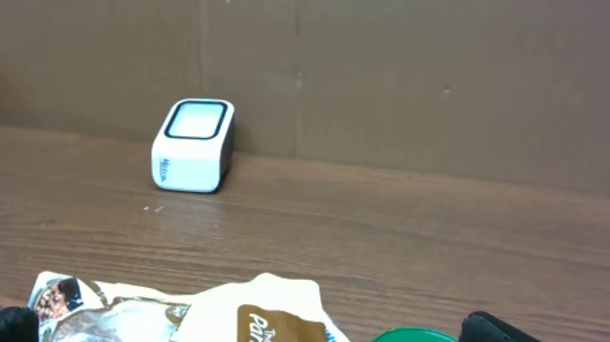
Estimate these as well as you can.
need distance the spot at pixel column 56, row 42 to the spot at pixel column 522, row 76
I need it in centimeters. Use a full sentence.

Between the spot at pixel column 56, row 42 and the spot at pixel column 522, row 76, the distance is 69.3 cm.

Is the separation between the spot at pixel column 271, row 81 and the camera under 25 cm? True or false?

False

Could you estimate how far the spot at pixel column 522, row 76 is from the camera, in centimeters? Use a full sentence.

The estimated depth of the spot at pixel column 522, row 76 from the camera is 55.2 cm.

